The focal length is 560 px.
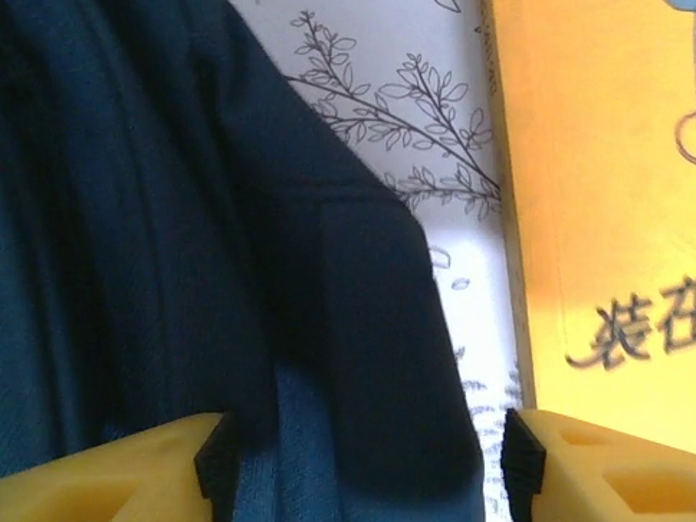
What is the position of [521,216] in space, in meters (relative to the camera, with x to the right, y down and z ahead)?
(0.038, -0.010, 0.120)

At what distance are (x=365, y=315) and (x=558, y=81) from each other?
67 millimetres

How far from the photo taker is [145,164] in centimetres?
8.6

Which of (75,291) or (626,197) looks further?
(626,197)

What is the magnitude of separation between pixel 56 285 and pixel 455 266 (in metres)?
0.084

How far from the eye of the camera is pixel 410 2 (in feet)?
0.407

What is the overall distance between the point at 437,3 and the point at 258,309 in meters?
0.080

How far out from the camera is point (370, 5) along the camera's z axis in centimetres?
12.4

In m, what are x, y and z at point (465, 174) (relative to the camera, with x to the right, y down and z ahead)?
(0.028, -0.020, 0.130)

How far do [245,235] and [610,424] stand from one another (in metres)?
0.091

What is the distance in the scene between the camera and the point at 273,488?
101mm

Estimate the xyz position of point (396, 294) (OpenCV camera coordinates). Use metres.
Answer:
(0.008, 0.005, 0.092)

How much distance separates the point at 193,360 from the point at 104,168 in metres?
0.033

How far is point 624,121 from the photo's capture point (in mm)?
115

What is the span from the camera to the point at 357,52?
0.126 meters

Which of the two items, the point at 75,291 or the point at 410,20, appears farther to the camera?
the point at 410,20

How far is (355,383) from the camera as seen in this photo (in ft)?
0.302

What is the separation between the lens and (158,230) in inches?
3.44

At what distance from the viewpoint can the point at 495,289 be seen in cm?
13.4

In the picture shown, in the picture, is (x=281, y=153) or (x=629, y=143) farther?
(x=629, y=143)
